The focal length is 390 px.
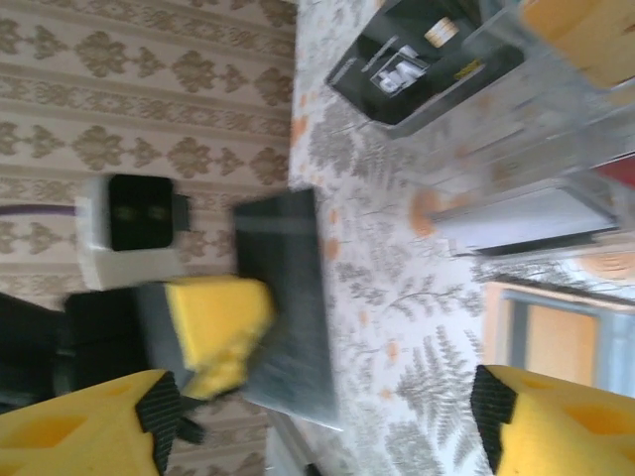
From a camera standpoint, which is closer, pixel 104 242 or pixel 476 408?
pixel 476 408

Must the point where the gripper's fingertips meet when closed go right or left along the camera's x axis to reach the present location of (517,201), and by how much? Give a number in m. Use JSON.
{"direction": "right", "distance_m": 0.089}

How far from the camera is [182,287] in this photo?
15.2cm

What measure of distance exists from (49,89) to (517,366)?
0.680m

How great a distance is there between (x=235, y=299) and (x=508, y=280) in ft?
0.577

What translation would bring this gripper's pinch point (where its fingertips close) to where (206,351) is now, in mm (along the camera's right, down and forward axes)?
(-44, 7, 53)

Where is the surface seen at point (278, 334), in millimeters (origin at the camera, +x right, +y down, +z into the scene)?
(-16, 38, 151)

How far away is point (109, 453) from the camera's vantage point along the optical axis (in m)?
0.067

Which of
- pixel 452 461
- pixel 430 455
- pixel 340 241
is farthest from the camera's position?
pixel 340 241

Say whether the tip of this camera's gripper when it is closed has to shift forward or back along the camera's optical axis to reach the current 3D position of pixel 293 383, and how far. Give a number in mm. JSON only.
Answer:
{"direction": "forward", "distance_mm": 53}

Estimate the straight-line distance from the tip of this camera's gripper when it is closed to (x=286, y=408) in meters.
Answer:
0.066

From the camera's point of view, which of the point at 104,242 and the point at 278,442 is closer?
the point at 104,242

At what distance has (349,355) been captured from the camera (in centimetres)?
43.0

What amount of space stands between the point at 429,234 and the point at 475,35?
0.601ft

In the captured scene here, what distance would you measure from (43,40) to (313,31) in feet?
1.284

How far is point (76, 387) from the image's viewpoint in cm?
16.3

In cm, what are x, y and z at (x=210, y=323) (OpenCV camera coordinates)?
(-4.2, 3.3, 14.9)

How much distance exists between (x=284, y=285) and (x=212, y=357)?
3.9cm

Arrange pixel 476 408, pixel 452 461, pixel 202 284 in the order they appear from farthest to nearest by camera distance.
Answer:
pixel 452 461
pixel 202 284
pixel 476 408

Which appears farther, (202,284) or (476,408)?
(202,284)

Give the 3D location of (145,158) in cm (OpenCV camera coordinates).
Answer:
(-28.0, -12.7, 61.7)

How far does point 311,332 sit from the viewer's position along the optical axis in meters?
0.139

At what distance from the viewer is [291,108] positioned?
706 mm

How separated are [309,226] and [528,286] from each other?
0.160m

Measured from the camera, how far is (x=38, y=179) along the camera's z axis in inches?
22.15

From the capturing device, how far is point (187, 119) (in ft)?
2.094

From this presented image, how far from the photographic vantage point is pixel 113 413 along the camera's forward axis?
6.9cm
